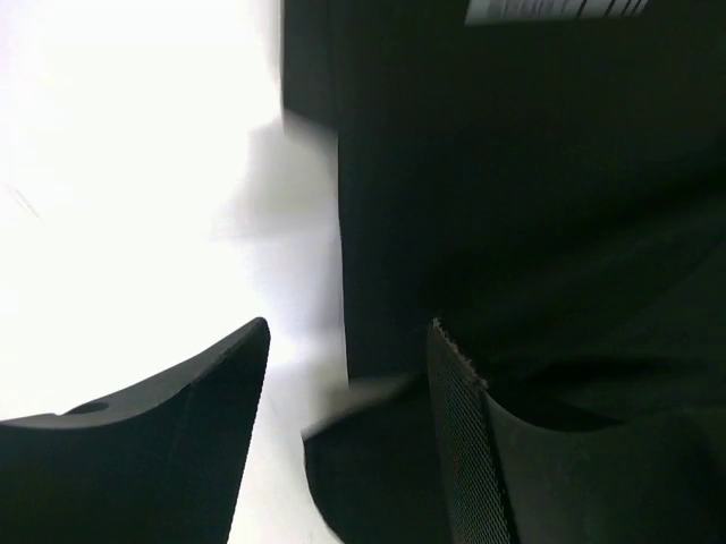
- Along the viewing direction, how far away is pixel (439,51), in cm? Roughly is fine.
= 16
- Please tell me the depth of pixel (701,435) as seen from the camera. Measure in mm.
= 33
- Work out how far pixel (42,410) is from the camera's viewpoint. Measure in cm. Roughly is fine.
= 21
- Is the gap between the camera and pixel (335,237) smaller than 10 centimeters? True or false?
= false
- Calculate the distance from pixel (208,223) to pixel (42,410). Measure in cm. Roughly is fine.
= 13
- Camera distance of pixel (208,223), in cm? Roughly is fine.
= 19
